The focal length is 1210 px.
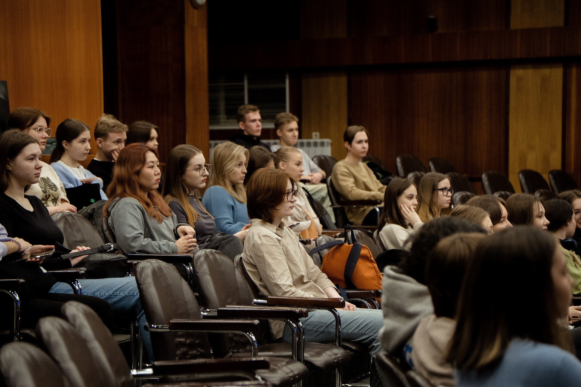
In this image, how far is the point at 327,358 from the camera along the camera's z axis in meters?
4.59

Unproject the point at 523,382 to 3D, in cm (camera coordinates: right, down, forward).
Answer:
(43, 35, 224)

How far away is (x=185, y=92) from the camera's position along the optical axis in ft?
43.9

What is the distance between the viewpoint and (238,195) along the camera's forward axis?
24.9 feet

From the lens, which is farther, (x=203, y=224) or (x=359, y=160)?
(x=359, y=160)

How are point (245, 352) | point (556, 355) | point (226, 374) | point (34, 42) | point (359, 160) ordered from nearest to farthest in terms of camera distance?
point (556, 355)
point (226, 374)
point (245, 352)
point (34, 42)
point (359, 160)

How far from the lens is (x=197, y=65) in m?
13.6

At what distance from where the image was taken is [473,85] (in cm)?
1645

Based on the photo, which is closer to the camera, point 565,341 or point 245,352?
point 565,341

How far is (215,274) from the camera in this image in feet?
15.7

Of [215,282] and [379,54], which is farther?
[379,54]

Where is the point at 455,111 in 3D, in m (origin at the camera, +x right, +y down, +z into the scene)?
(2.27, -1.13, 16.70)

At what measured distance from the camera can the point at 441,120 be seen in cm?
1680

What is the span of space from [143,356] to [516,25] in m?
11.1

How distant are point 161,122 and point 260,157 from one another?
549 cm

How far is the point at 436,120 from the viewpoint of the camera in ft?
55.2

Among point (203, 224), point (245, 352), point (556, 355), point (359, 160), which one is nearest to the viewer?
point (556, 355)

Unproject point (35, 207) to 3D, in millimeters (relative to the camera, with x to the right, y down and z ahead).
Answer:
(-1136, 63, 5390)

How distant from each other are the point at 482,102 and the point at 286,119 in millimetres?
5734

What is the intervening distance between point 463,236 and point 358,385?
3.03m

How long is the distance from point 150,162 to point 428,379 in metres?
3.87

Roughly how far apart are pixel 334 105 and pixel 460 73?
6.43ft

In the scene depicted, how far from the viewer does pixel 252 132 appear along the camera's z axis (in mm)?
11484
